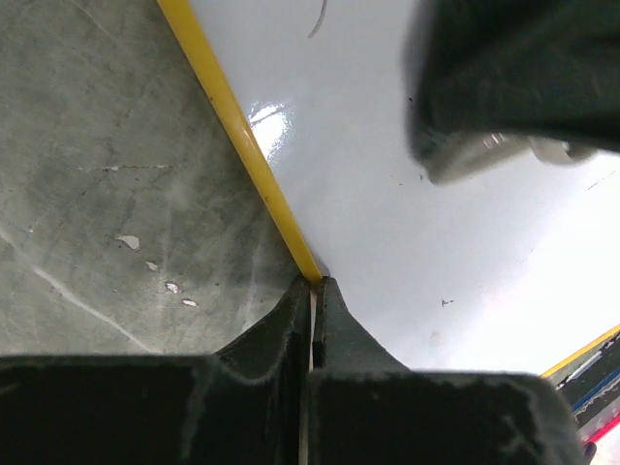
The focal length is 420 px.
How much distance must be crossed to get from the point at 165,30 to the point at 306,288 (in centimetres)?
7.7

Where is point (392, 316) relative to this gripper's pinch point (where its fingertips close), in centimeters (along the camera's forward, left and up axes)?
(3.0, -3.3, -1.8)

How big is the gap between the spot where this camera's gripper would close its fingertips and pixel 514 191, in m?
0.088

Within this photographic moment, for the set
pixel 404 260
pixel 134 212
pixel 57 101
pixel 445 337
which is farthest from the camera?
pixel 445 337

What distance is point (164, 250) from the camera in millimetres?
124

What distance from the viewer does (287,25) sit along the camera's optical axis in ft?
0.333

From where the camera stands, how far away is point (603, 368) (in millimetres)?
324

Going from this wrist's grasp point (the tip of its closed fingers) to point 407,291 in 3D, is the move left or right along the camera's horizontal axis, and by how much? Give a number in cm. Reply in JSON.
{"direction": "right", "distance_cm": 3.8}

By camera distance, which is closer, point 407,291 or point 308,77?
point 308,77

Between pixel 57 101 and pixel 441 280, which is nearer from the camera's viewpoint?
pixel 57 101

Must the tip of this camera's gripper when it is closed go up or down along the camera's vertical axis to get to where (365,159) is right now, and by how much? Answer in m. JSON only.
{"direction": "up", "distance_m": 0.041}

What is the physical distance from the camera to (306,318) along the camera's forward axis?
0.107 m

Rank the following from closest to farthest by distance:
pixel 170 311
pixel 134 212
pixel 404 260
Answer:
pixel 134 212, pixel 170 311, pixel 404 260

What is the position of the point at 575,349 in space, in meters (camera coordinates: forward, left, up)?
(0.271, -0.180, -0.079)

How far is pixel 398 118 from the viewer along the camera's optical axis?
126 millimetres

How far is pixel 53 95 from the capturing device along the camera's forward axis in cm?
9.3

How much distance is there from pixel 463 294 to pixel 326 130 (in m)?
0.112

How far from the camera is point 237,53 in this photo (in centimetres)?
10.2

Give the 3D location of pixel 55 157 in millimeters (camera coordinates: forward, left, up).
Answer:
(100, 59, 17)

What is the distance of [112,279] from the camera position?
0.123 meters

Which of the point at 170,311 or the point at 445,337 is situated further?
the point at 445,337

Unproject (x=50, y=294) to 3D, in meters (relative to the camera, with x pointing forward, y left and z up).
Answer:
(0.119, 0.071, -0.017)

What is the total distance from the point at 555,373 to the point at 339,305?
0.849ft

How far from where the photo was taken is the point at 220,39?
0.099 meters

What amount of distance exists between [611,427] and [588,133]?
1.565 ft

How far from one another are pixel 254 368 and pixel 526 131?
0.090 meters

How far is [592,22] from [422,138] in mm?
56
